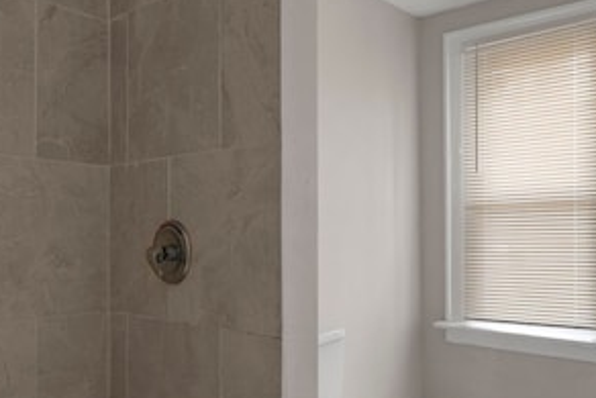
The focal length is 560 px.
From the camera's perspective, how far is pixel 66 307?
1.31 m

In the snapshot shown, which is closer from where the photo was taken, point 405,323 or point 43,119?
point 43,119

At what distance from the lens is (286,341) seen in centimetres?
96

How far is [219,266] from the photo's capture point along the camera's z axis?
3.56 ft

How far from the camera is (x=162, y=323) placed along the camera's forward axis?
47.7 inches

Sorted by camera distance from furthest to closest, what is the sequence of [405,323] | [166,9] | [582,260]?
[405,323] > [582,260] > [166,9]

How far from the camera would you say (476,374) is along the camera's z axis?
278cm

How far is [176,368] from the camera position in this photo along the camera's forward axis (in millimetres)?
1165

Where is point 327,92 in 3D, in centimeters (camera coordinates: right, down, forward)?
(15, -47, 257)

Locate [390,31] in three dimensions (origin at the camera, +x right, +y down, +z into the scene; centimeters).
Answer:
(51, -88, 298)

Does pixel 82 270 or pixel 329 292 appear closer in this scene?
pixel 82 270

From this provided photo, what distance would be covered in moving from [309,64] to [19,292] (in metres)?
0.76

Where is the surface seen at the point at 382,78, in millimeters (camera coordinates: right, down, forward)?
(457, -615, 2898)

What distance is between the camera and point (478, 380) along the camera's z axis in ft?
9.07

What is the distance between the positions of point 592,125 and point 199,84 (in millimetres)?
2068

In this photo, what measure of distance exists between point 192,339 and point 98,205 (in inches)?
16.9

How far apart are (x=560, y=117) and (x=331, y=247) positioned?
1.29m

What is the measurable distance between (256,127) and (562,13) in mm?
2184

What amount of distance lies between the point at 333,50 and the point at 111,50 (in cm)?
140

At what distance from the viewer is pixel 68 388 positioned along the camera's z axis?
129 centimetres

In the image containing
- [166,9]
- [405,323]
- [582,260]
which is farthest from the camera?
[405,323]

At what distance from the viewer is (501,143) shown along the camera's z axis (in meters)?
2.82
